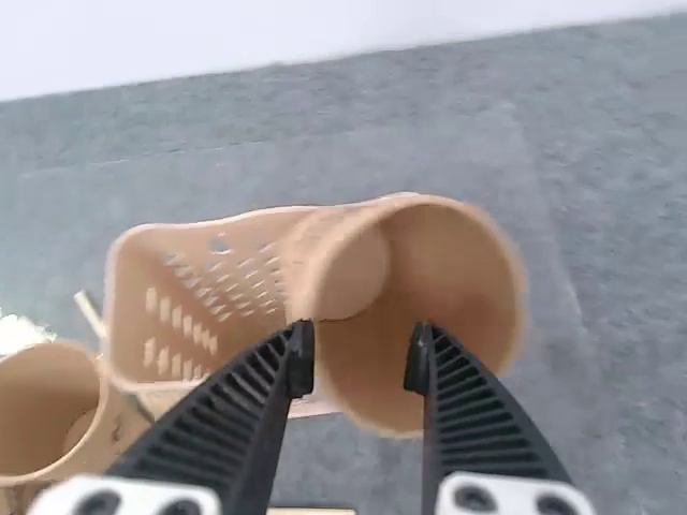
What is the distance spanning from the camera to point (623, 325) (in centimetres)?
35.7

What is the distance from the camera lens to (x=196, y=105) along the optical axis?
1.569 ft

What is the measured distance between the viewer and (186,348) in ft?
0.91

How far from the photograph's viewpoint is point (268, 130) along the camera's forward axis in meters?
0.46

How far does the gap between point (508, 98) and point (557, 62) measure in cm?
6.8

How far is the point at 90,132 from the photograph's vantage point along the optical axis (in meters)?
0.47

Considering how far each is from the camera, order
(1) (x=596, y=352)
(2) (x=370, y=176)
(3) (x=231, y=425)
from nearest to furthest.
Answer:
(3) (x=231, y=425), (1) (x=596, y=352), (2) (x=370, y=176)

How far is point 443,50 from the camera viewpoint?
1.605 feet

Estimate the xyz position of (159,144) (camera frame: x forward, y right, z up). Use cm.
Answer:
(45.9, -18.3, 10.7)

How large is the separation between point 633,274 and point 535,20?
10.59 inches

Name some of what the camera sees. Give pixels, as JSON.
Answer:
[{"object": "leaning cup", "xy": [428, 291]}]

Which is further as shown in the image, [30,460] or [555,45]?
[555,45]

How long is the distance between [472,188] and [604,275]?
0.407 feet

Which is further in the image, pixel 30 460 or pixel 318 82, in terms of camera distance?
pixel 318 82

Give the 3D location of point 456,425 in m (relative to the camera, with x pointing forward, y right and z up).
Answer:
(0.095, 0.020, -0.033)

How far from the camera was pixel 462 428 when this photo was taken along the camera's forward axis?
9.5 centimetres

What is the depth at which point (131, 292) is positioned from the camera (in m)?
0.23

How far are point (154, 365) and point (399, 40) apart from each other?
383 mm
